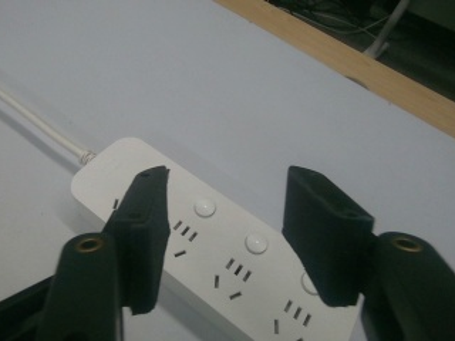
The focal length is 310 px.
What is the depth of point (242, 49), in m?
0.357
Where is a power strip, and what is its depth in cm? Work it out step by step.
Position in the image: (233, 272)
Opposite edges: (181, 296), (246, 212)
Apparent span = √((246 − 181)² + (296 − 212)²) = 106 px
Real span ≈ 6.9 cm
Depth = focal length × real span ÷ apparent span = 310 × 6.9 ÷ 106 = 20.2 cm
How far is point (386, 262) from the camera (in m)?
0.064
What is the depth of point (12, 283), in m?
0.200
